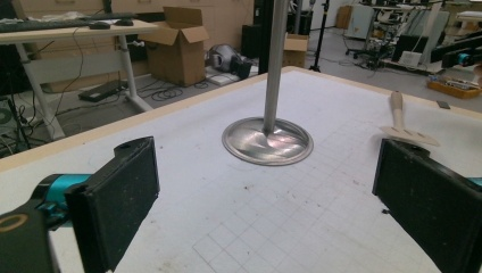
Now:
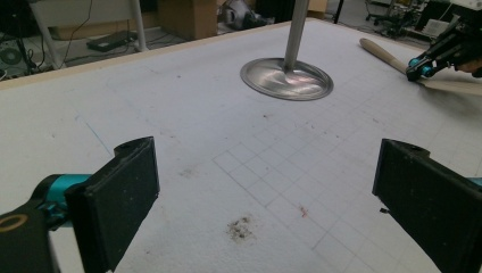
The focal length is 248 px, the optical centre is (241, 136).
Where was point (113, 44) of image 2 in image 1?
[104, 94]
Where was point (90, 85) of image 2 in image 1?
[72, 166]
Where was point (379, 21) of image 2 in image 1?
[357, 54]
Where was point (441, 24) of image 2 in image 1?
[414, 55]
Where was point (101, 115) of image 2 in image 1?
hidden
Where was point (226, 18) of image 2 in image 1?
[214, 62]
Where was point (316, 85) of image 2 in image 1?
[297, 145]
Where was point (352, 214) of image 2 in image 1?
out of view
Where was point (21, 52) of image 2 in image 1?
[11, 111]
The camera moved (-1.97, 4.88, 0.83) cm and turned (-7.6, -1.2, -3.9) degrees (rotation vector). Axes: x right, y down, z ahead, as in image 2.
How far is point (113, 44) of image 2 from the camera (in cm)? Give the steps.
Match in image 1: (104, 94)
Lens distortion: small
With the camera's turn undone = (104, 94) rotated by (7.6, 1.2, 3.9) degrees = (110, 50)
Shift in y = 50 - 44 = 6 px, too small to triangulate
Depth ≈ 188.3 cm
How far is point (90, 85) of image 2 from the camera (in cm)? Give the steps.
Match in image 1: (72, 166)
Lens distortion: small
With the camera's turn undone = (72, 166) rotated by (7.6, 1.2, 3.9) degrees = (80, 122)
Shift in y = 122 - 85 = 37 px
Pixels from centre = 122 - 136 = -14 px
Depth = (focal length · move down - pixels from centre · move ahead) / shift = (248 · 4.88 - (-14) · 0.83) / 37 = (1210.24 - (-11.62)) / 37 = 1221.86 / 37 = 33.0 cm
